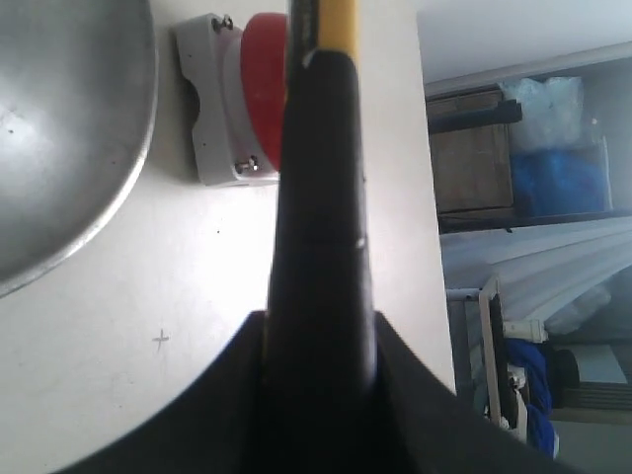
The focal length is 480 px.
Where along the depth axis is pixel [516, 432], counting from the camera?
1.55 m
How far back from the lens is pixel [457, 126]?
2.24 m
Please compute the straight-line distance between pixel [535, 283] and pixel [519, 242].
0.18 m
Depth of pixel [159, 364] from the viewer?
0.22 m
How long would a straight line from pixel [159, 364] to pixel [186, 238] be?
0.06 m
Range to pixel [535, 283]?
2.03 m
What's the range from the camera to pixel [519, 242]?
2.06 m
